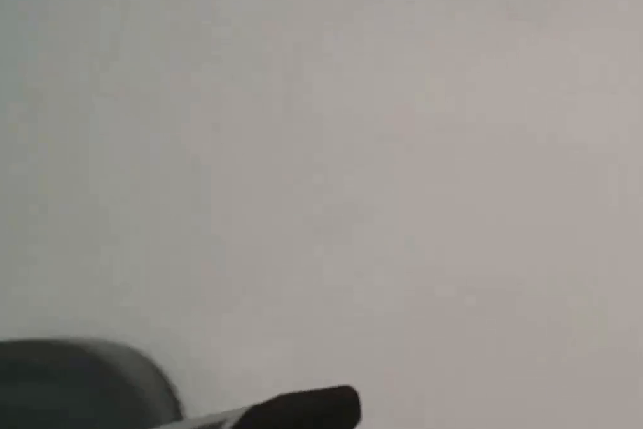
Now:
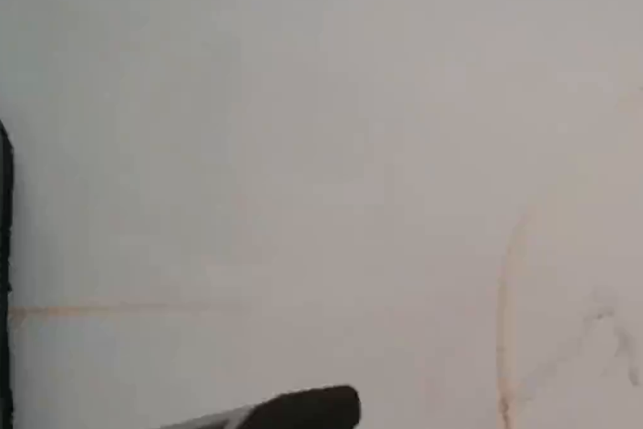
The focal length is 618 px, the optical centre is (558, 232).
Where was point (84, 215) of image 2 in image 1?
out of view
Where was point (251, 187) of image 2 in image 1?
[448, 397]
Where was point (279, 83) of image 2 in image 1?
[462, 289]
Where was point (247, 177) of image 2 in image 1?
[443, 389]
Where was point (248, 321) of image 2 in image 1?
out of view
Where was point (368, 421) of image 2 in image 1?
out of view
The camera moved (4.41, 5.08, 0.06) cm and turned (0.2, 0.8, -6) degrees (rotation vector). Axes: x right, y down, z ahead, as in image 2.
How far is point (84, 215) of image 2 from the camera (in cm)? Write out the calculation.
In image 1: out of view, so can't triangulate
Depth by eye ~ 14.6 cm
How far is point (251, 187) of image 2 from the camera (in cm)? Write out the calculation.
In image 1: (448, 397)
Lens distortion: too large to triangulate
Depth by eye ~ 15.4 cm
